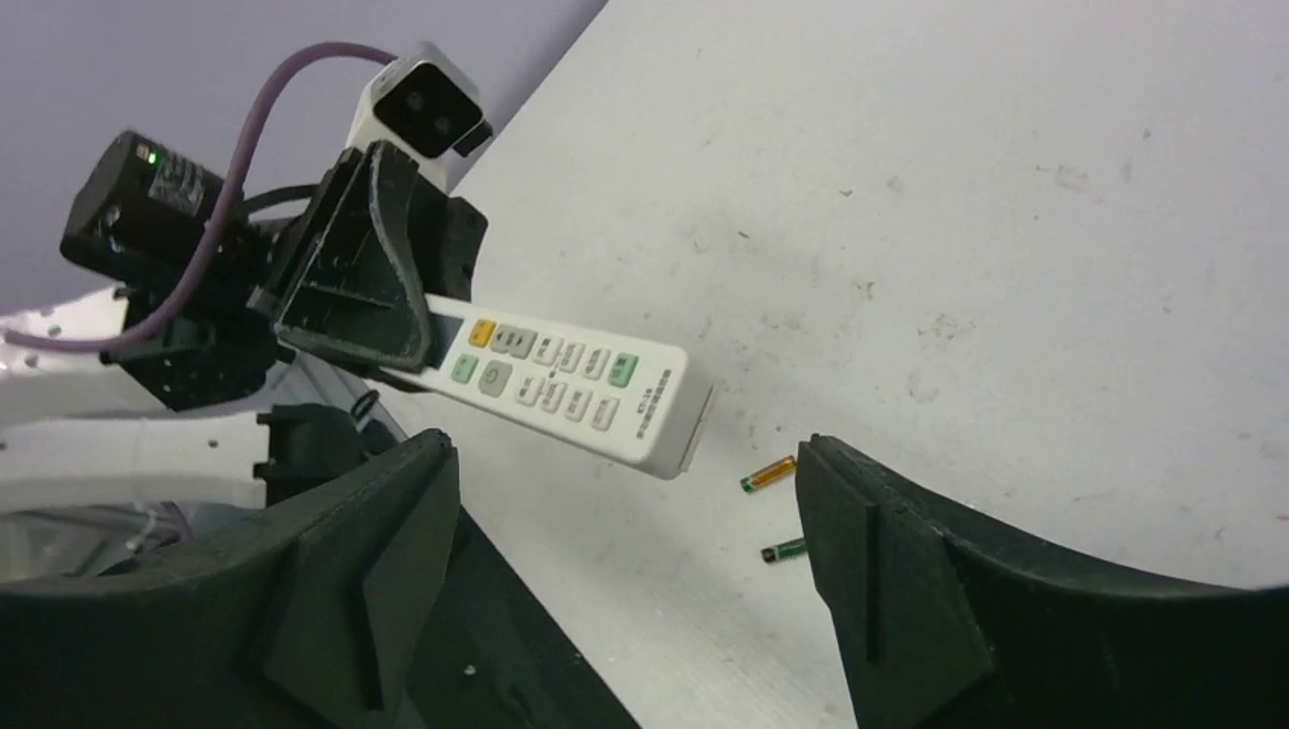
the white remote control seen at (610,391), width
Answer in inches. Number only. 1.4
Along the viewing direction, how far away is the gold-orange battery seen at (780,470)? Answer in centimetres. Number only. 47.3
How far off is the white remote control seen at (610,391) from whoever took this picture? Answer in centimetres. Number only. 19.2
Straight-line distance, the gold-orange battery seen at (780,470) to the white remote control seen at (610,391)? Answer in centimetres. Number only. 30.9
